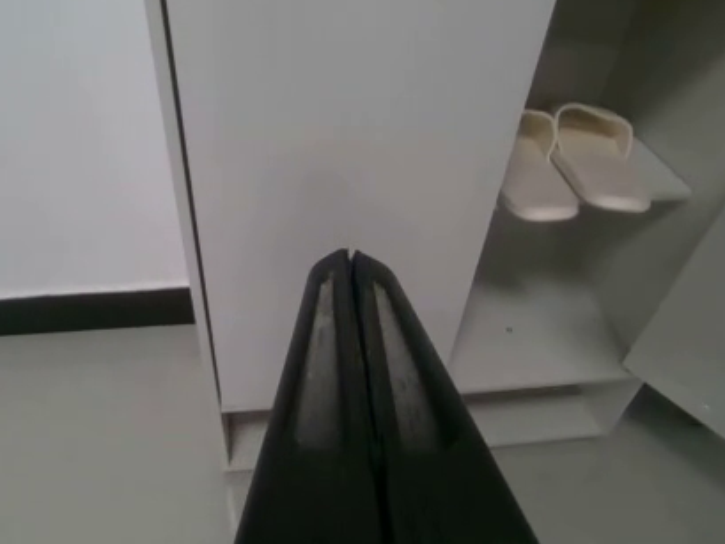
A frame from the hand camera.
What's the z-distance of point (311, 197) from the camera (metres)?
0.406 metres
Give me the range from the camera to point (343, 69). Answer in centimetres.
35.1 centimetres
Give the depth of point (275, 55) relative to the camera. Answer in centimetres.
33.5 centimetres
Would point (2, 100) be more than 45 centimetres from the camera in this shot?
Yes
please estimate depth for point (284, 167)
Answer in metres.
0.386 metres
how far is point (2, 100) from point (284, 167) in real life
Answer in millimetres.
384 millimetres
